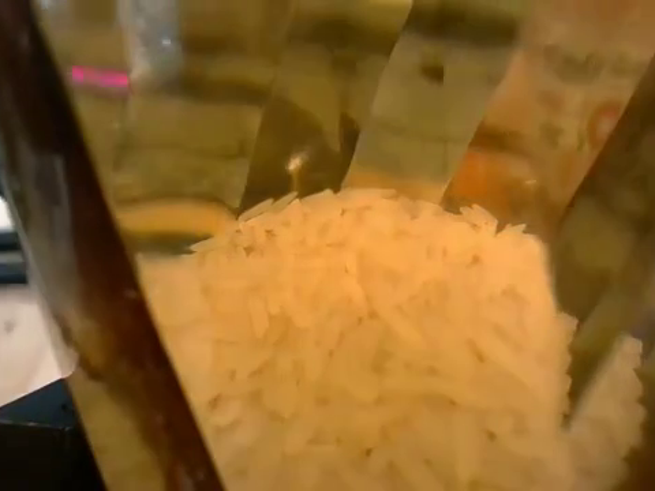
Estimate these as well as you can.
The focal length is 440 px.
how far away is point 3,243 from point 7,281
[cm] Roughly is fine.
Somewhere around 5 centimetres.

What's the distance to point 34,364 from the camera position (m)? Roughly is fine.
Point 34,364 sits about 0.36 metres away.

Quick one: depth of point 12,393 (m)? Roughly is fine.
Roughly 0.34 metres.

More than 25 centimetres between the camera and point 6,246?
yes

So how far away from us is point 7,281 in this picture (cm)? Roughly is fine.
Close to 43 centimetres.

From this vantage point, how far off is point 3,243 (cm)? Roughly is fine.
That's 46 centimetres.

